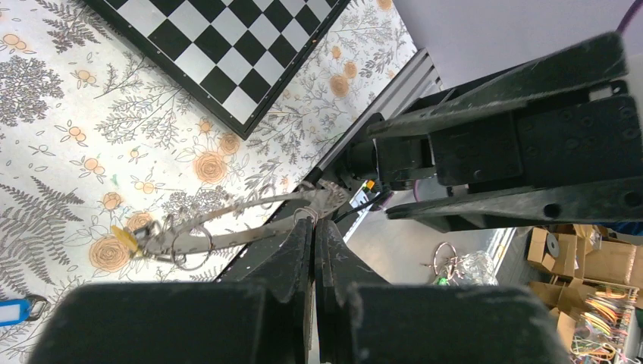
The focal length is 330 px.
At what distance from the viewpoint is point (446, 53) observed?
675 mm

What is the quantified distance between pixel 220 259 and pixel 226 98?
0.685ft

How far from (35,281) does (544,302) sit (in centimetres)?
349.4

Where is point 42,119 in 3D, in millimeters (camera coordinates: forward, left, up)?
(323, 281, 66)

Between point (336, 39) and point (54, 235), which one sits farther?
point (336, 39)

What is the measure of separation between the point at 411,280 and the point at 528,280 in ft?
9.79

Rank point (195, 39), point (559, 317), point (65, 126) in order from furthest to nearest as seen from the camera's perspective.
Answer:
point (559, 317), point (195, 39), point (65, 126)

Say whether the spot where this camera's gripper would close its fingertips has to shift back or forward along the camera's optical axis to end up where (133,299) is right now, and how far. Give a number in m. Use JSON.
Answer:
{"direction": "back", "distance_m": 0.117}

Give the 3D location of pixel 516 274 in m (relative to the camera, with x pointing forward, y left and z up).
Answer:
(2.835, -1.699, -0.777)

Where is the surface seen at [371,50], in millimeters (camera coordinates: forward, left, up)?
(599, -89, 249)

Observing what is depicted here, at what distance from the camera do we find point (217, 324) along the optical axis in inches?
1.21

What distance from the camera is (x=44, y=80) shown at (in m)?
0.33

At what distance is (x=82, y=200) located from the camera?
342 millimetres

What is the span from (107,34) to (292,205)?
1.008 ft

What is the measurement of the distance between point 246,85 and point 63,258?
28.4cm

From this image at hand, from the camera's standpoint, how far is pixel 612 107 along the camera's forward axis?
0.16 metres

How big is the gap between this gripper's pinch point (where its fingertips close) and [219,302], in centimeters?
11.8

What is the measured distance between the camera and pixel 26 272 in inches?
12.43

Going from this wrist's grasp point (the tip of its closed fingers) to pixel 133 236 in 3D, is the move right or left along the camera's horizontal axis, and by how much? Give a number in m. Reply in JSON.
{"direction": "left", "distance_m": 0.210}

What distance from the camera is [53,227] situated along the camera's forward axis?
0.33m

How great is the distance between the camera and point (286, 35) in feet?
1.54

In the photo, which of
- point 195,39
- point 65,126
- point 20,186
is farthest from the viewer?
point 195,39

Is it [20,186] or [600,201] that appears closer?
[600,201]

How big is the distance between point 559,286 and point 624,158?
3.50m

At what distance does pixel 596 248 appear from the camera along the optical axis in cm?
321.7

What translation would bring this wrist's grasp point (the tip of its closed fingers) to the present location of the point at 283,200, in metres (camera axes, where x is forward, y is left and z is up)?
(0.335, 0.056, -0.004)

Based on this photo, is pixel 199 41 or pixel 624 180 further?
pixel 199 41
